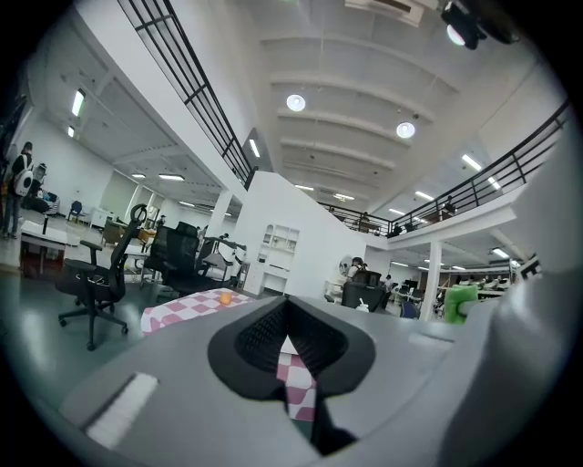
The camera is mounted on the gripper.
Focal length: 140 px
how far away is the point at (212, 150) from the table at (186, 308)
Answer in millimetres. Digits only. 2944
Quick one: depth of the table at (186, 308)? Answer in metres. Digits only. 0.472
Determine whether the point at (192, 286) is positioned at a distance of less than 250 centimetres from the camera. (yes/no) Yes.
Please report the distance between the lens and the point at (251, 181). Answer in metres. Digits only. 4.381
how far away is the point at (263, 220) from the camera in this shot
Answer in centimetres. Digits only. 398.8
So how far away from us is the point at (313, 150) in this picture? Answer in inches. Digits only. 231.8
